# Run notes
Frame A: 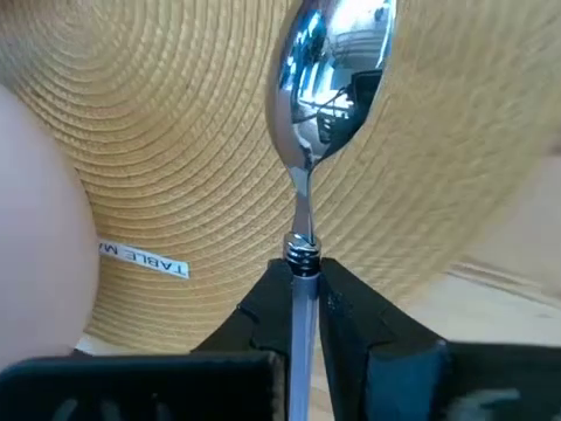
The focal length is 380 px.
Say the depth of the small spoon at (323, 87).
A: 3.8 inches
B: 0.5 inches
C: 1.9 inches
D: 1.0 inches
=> A
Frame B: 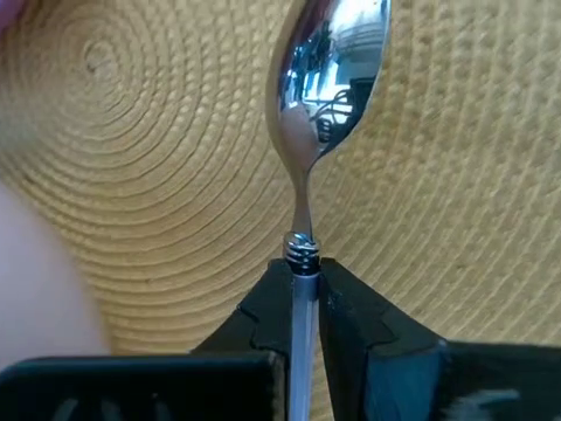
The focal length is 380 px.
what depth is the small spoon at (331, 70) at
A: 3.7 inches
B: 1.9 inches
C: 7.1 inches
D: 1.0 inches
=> A
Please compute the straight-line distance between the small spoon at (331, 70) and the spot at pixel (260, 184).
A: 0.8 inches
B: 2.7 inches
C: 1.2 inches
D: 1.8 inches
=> D
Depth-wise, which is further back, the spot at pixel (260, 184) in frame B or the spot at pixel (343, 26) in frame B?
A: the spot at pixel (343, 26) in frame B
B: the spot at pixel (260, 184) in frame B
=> B
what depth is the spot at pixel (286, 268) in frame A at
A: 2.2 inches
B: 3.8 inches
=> B
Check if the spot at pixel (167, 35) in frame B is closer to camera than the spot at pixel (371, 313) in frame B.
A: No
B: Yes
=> A
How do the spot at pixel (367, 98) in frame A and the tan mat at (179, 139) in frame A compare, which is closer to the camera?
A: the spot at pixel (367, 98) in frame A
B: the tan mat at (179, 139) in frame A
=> A
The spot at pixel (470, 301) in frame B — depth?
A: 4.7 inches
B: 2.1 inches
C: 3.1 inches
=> A
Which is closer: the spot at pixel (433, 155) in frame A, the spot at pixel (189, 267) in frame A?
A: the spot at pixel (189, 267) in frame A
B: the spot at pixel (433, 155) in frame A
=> B
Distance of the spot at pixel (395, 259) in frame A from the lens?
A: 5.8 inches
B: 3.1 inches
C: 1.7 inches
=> A
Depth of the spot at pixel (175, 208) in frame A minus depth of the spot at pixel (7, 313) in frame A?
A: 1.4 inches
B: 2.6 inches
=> B
